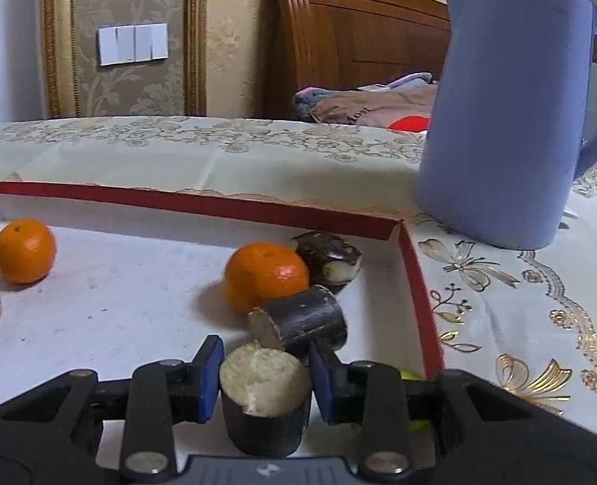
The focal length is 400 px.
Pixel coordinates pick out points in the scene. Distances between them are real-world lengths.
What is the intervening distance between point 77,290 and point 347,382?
185 millimetres

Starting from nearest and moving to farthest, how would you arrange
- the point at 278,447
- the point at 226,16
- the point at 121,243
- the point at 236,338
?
the point at 278,447
the point at 236,338
the point at 121,243
the point at 226,16

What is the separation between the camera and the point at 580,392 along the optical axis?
175 mm

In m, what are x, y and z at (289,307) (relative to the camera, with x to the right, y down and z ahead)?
(-0.003, 0.027, 0.168)

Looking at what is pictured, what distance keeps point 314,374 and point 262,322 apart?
52mm

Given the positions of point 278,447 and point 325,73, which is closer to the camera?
point 278,447

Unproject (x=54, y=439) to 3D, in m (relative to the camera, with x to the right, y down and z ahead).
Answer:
(-0.040, 0.033, 0.054)

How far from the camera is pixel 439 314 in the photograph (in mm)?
231

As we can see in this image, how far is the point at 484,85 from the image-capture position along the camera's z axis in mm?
279

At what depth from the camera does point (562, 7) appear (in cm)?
22.6

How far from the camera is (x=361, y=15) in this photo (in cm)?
120.8

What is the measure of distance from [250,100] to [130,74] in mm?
399

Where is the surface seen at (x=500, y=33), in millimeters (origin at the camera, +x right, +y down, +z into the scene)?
(157, -158, 255)

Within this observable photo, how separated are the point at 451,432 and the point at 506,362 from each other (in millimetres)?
154

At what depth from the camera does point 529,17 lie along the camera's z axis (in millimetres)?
238

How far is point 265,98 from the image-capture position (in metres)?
1.18

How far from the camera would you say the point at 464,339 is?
212mm

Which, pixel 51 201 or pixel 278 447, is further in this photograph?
pixel 51 201

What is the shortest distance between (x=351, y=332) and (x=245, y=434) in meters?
0.10

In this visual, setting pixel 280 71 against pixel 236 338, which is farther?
pixel 280 71

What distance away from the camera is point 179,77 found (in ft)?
3.08

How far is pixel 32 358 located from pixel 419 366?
186 mm

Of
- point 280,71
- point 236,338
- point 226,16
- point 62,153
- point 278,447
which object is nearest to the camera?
point 278,447
